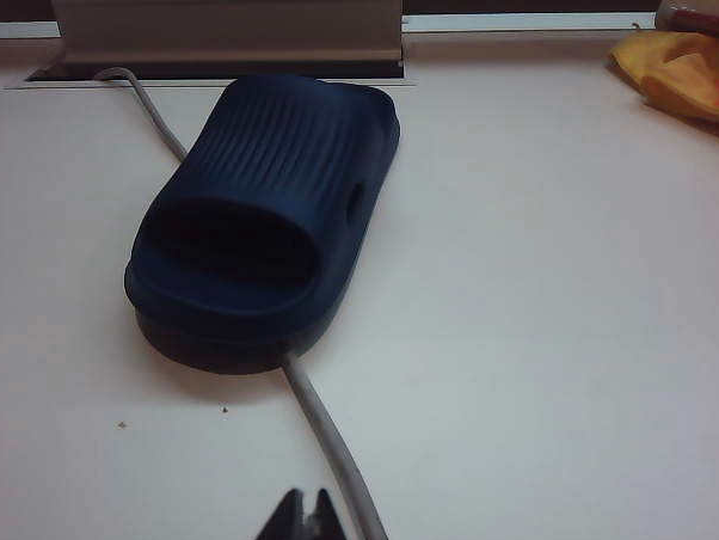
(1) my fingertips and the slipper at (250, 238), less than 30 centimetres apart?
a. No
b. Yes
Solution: b
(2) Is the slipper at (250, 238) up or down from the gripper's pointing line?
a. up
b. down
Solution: b
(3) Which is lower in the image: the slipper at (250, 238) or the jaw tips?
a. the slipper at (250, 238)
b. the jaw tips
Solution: b
